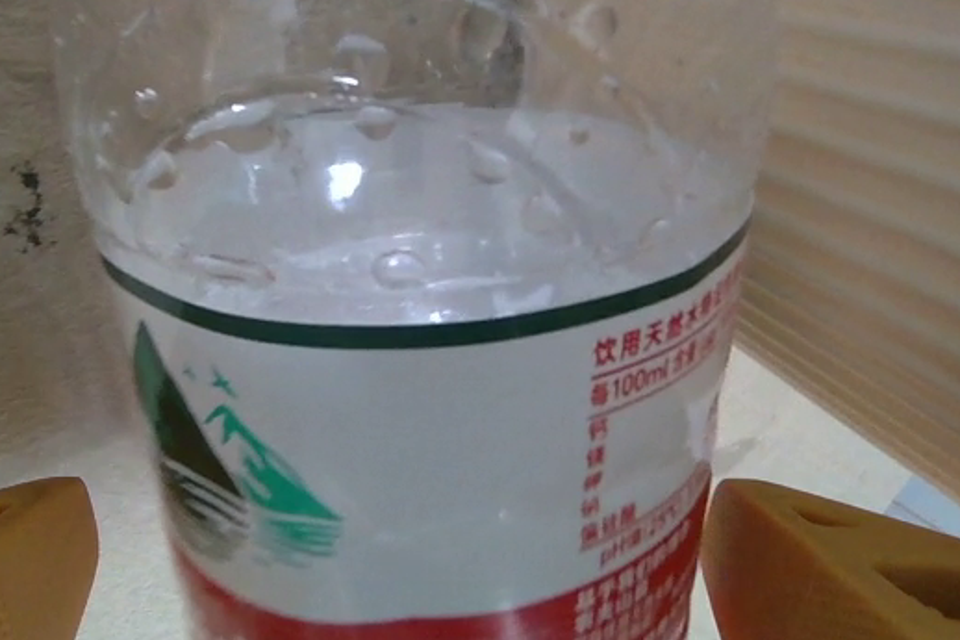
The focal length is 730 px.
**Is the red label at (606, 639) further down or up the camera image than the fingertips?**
down

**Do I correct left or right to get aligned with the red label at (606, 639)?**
right

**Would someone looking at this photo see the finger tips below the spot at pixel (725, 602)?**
no

